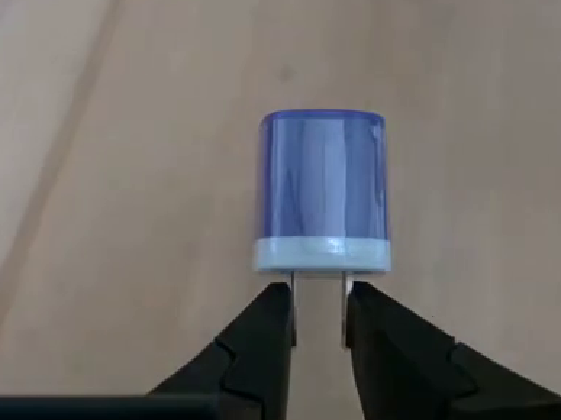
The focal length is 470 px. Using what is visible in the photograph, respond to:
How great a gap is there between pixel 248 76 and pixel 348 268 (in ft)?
0.279

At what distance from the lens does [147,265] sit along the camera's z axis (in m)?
0.131

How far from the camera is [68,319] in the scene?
12.4 cm

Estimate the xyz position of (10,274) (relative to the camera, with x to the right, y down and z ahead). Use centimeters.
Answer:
(-7.4, 1.8, 12.7)

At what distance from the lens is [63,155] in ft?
0.461

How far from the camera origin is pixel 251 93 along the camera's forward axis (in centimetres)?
15.4

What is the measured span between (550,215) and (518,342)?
42 millimetres

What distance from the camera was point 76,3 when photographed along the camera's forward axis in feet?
0.529

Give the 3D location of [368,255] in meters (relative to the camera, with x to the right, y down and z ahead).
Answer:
(0.018, 0.010, 0.098)

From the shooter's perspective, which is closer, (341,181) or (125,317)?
(341,181)

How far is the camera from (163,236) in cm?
13.4

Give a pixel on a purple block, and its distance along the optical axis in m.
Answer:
(323,194), 0.099 m

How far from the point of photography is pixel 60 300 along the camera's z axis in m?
0.125

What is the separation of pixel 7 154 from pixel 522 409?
14.6cm

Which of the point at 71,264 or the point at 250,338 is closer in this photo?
the point at 250,338

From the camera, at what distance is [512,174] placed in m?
0.151

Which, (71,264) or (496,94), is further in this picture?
(496,94)

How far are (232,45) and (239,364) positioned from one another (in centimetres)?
12.2
